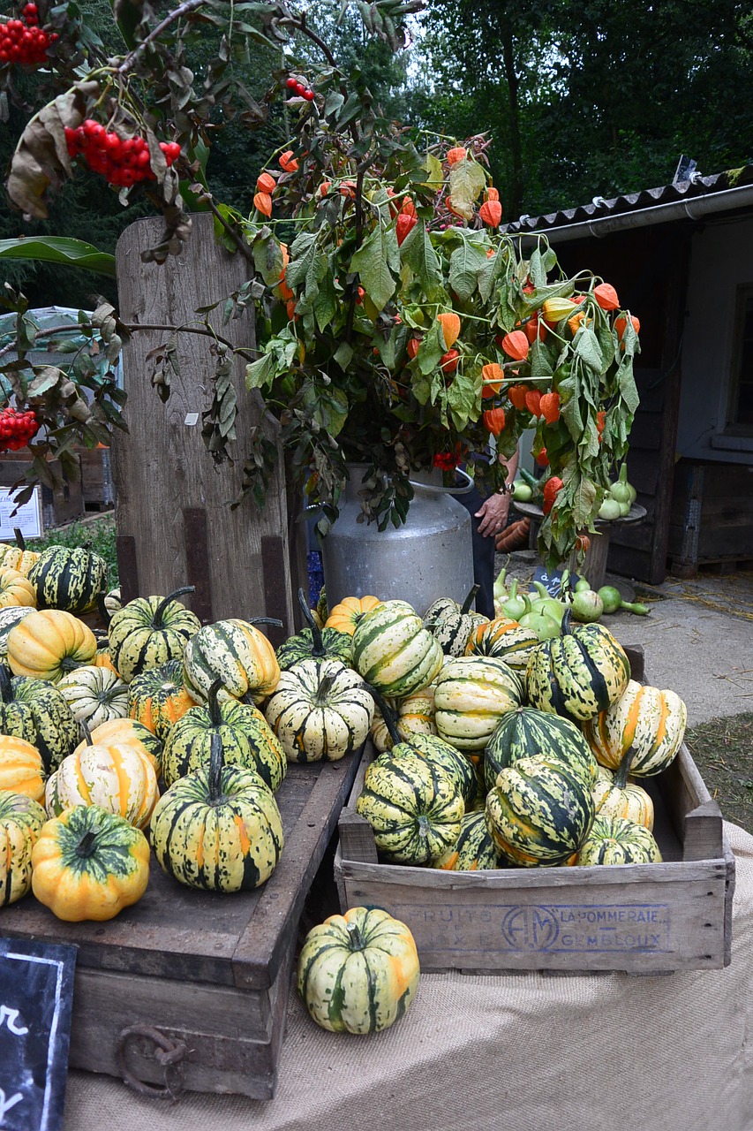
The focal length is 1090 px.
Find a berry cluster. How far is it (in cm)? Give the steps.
Pixel: (116, 153)
Edges: (65, 140), (171, 164)
Apparent size = √((171 - 65)² + (164 - 140)²) = 109 px
Real size ≈ 9.1 cm
Distance = focal length × real size / apparent size = 1090 × 9.1 / 109 = 91.0 cm
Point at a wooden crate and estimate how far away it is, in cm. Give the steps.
Pixel: (566, 897)
Edges: (342, 907), (732, 887)
Apparent size = √((732 - 342)² + (907 - 887)²) = 391 px
Real size ≈ 43.6 cm
Distance = focal length × real size / apparent size = 1090 × 43.6 / 391 = 121.5 cm
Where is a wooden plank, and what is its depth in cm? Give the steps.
Pixel: (173, 427)
Edges: (156, 219), (217, 617)
Apparent size = √((217 - 156)² + (617 - 219)²) = 403 px
Real size ≈ 63.7 cm
Distance = focal length × real size / apparent size = 1090 × 63.7 / 403 = 172.3 cm
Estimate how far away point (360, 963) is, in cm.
113.1
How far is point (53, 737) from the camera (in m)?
1.327
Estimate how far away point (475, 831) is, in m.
1.310
